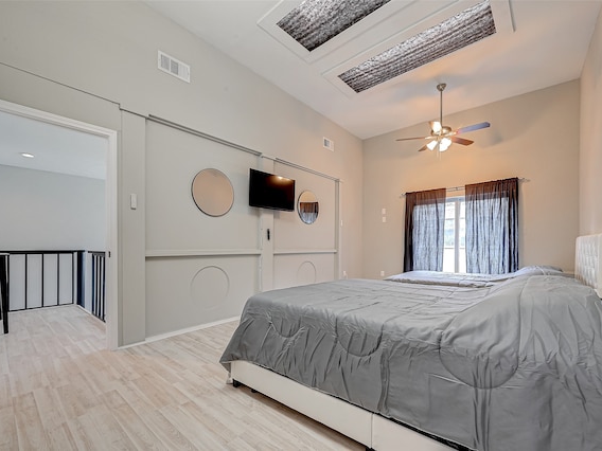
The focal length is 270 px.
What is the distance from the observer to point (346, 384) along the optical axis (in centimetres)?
138

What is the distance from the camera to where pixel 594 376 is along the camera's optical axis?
86cm

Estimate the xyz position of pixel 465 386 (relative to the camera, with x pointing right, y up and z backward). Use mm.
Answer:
(636, -625, -1064)

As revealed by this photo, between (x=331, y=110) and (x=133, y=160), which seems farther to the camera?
(x=331, y=110)

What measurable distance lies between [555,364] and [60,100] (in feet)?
11.8

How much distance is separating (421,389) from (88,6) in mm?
3878

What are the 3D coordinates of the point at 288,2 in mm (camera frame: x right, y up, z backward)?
(-122, 2213, -2712)

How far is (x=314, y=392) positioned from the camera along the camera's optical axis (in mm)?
1518

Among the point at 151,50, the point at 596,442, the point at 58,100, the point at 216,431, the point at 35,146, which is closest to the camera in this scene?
the point at 596,442

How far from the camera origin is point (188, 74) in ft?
10.5

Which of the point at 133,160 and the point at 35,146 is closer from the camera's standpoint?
the point at 133,160

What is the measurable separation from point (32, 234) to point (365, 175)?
6.93 m

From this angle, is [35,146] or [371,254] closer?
[35,146]

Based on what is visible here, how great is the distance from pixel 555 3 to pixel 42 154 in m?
7.07

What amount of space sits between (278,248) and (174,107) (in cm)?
238

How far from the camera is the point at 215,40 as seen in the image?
3.38 meters

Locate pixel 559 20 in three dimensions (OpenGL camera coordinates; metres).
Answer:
(2.78, 2.21, -2.98)

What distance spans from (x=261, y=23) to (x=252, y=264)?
296cm

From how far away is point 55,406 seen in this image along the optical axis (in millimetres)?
1698

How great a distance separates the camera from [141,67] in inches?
112

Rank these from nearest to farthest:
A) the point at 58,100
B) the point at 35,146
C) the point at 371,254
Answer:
the point at 58,100 → the point at 35,146 → the point at 371,254

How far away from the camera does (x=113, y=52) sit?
2.64 meters

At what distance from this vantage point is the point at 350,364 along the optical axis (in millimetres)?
1386
